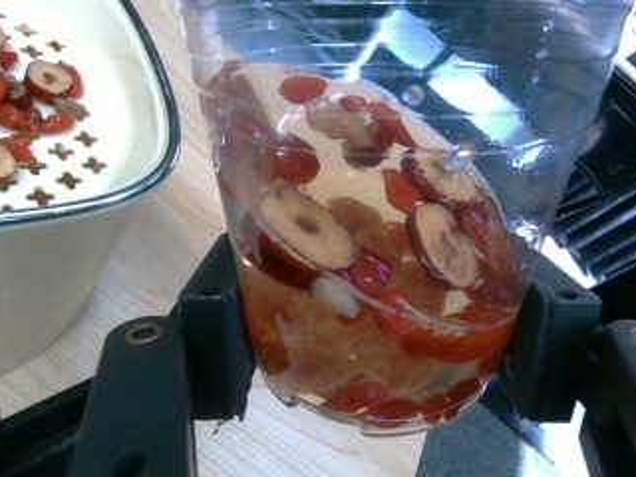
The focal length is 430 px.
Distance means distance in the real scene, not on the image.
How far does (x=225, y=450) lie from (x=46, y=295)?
0.405 ft

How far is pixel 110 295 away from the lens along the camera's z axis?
0.236 meters

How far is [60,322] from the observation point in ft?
0.621

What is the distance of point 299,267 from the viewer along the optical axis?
2.62 inches

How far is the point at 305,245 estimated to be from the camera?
65mm

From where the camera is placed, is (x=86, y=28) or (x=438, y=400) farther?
(x=86, y=28)

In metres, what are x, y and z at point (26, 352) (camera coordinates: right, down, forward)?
(-0.127, 0.050, 0.189)

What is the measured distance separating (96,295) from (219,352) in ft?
0.624

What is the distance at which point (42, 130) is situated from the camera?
14.8 centimetres

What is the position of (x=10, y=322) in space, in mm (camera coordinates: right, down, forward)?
(-109, 30, 153)

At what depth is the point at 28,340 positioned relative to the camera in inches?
7.03

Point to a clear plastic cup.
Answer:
[380,229]

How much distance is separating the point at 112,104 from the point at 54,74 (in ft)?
0.068

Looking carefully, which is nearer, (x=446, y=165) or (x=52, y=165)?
(x=446, y=165)

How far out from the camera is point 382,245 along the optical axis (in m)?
0.063

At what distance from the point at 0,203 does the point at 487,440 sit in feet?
4.260

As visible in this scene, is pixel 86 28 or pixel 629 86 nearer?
pixel 86 28

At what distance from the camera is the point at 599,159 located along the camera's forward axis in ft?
2.452
